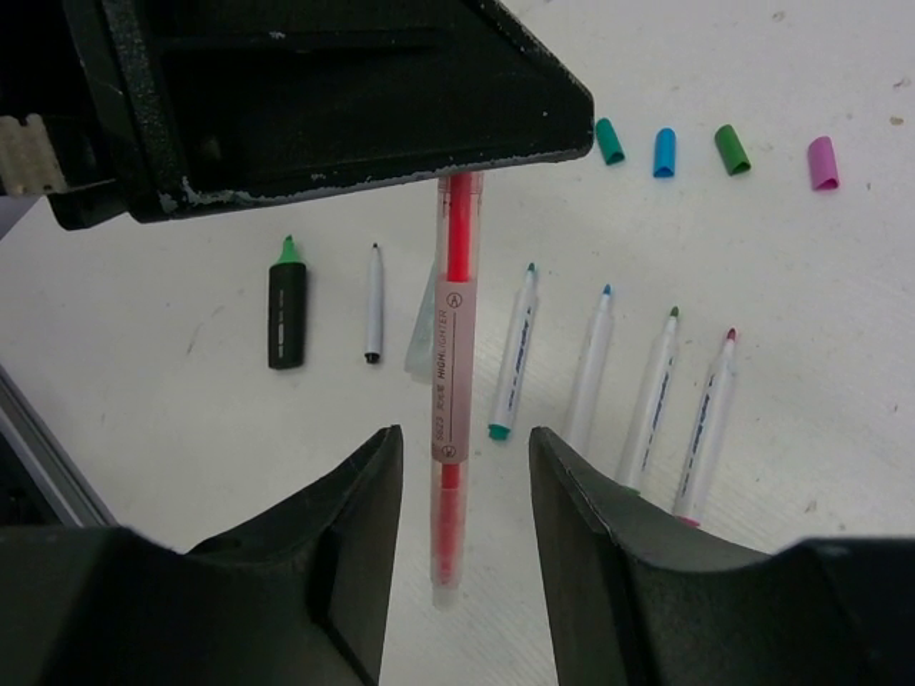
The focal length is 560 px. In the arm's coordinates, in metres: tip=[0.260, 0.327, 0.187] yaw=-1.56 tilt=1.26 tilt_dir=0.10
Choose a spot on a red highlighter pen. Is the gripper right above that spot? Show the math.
Red highlighter pen: pixel (455, 359)
Where the gripper would land: (463, 419)
Offset right in the image ≈ 0.004 m
Offset up in the image ≈ 0.008 m
Image right, in the arm's axes = (cos(yaw), sin(yaw)) = (cos(-1.56), sin(-1.56)) = (0.011, -1.000)
Image up, in the arm's axes = (-sin(yaw), cos(yaw)) = (1.000, 0.011)
Move = offset right × image right + offset up × image up = 0.004 × (0.011, -1.000) + 0.008 × (1.000, 0.011) = (0.008, -0.004) m
Target = tip + move = (0.260, 0.327) + (0.008, -0.004) = (0.268, 0.323) m
Length of the move = √(0.008² + (-0.004)²) = 0.009 m
Lined up (within 0.02 m)? 0.009 < 0.02, so yes
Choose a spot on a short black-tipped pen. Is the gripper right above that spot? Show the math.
Short black-tipped pen: pixel (375, 300)
Where the gripper would land: (463, 419)
Offset right in the image ≈ -0.110 m
Offset up in the image ≈ 0.130 m
Image right, in the arm's axes = (cos(yaw), sin(yaw)) = (cos(-1.56), sin(-1.56)) = (0.011, -1.000)
Image up, in the arm's axes = (-sin(yaw), cos(yaw)) = (1.000, 0.011)
Move = offset right × image right + offset up × image up = -0.110 × (0.011, -1.000) + 0.130 × (1.000, 0.011) = (0.129, 0.111) m
Target = tip + move = (0.260, 0.327) + (0.129, 0.111) = (0.389, 0.438) m
Length of the move = √(0.129² + 0.111²) = 0.170 m
Lined up (within 0.02 m)? 0.170 ≥ 0.02, so no
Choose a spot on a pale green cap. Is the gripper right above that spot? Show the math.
Pale green cap: pixel (418, 336)
Where the gripper would land: (463, 419)
Offset right in the image ≈ -0.076 m
Offset up in the image ≈ 0.098 m
Image right, in the arm's axes = (cos(yaw), sin(yaw)) = (cos(-1.56), sin(-1.56)) = (0.011, -1.000)
Image up, in the arm's axes = (-sin(yaw), cos(yaw)) = (1.000, 0.011)
Move = offset right × image right + offset up × image up = -0.076 × (0.011, -1.000) + 0.098 × (1.000, 0.011) = (0.097, 0.077) m
Target = tip + move = (0.260, 0.327) + (0.097, 0.077) = (0.357, 0.404) m
Length of the move = √(0.097² + 0.077²) = 0.124 m
Lined up (within 0.02 m)? 0.124 ≥ 0.02, so no
